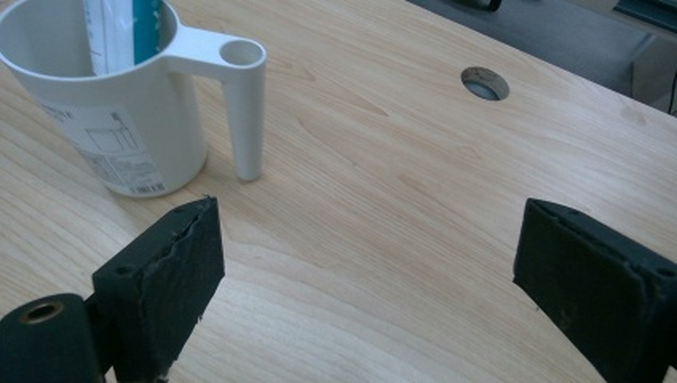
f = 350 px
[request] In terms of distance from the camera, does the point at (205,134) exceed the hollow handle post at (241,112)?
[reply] Yes
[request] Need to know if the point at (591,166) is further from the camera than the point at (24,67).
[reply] Yes
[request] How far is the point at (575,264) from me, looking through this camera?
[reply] 7.2 cm
